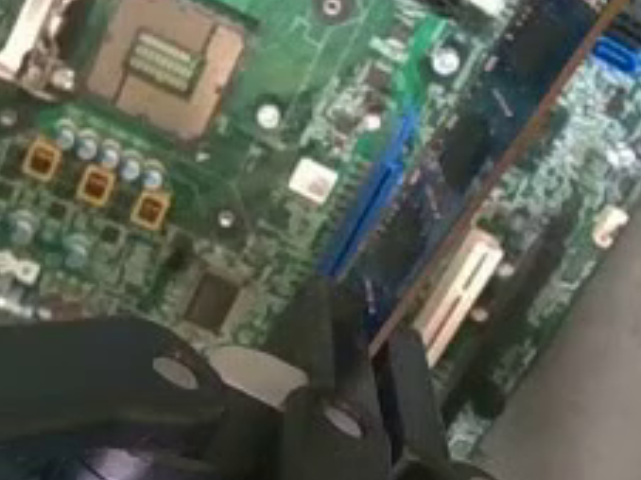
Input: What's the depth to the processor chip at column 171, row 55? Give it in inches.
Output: 13.4
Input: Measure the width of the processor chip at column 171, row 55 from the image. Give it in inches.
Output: 1.5
